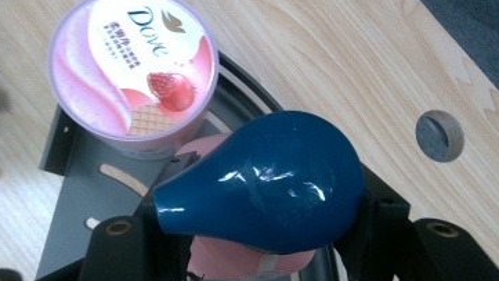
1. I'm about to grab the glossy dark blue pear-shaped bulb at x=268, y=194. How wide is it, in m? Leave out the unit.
0.035
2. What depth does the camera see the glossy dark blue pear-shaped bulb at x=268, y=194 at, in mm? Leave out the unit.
72
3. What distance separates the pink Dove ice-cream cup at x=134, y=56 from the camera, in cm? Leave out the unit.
17.1
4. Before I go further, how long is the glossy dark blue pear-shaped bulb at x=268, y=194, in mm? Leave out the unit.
53
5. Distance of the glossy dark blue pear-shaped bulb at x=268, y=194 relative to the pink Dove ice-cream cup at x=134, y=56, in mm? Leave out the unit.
136
